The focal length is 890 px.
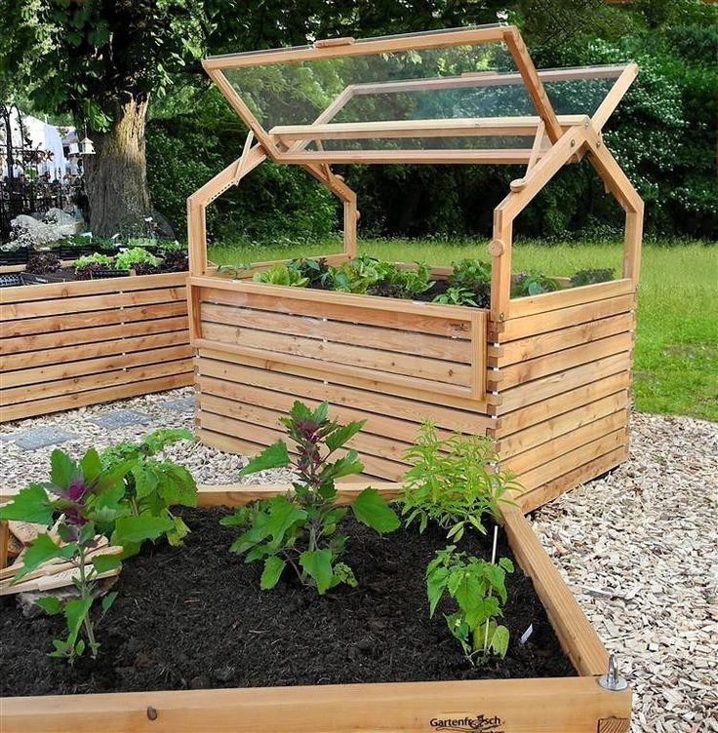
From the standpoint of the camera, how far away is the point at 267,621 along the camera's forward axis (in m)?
2.21

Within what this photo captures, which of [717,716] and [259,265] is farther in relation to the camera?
[259,265]

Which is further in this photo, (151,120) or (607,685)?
(151,120)

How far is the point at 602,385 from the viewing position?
5.10 meters

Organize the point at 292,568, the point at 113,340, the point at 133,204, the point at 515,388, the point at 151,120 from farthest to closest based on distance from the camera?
1. the point at 151,120
2. the point at 133,204
3. the point at 113,340
4. the point at 515,388
5. the point at 292,568

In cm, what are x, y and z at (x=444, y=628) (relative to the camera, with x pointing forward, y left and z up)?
(219, -21, -65)

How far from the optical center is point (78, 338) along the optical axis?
6.68m

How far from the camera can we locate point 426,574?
2.30 meters

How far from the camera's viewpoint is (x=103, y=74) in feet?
33.5

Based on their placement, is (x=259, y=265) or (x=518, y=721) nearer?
(x=518, y=721)

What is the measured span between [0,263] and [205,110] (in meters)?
9.97

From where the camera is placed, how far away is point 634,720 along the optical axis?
2910 mm

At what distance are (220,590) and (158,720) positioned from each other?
63 centimetres

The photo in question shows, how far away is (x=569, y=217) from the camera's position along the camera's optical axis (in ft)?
59.3

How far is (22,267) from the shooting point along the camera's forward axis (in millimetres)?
7199

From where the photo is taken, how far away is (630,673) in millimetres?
3199

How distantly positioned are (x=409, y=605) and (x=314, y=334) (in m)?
2.88

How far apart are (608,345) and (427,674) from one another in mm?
3423

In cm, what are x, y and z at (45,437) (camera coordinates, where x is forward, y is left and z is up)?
(607, 215, -49)

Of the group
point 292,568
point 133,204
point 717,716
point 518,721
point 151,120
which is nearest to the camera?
point 518,721

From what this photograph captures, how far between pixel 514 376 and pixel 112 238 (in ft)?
19.9

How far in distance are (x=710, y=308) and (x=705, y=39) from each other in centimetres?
1267

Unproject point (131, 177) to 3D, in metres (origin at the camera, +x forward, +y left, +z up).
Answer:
(10.80, 2.78, 2.30)
